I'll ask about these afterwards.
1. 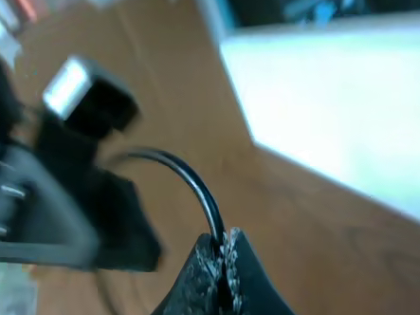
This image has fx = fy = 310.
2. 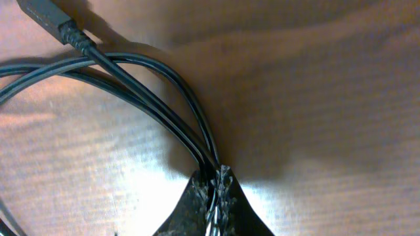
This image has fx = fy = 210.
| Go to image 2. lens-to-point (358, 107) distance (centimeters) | 8 |
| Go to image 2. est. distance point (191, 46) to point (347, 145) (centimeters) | 8 |
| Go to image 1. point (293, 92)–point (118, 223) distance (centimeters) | 63 |
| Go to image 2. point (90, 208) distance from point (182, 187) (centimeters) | 5 |
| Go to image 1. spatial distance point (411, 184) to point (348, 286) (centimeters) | 22 |
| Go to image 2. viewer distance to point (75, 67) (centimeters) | 9 |
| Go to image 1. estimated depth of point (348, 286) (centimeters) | 54 |
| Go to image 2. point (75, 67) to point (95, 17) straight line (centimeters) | 2 |
